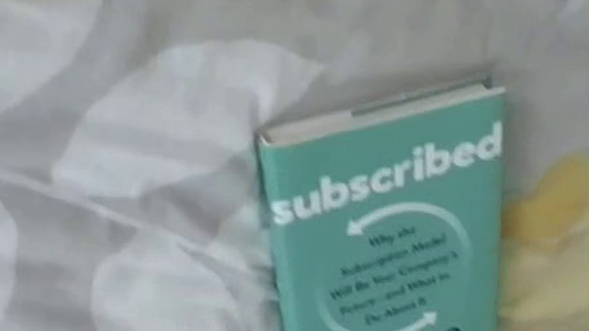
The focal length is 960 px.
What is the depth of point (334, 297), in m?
0.647
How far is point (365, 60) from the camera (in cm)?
58.3
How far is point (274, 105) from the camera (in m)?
0.578
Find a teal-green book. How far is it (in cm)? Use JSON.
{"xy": [385, 173], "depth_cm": 61.0}
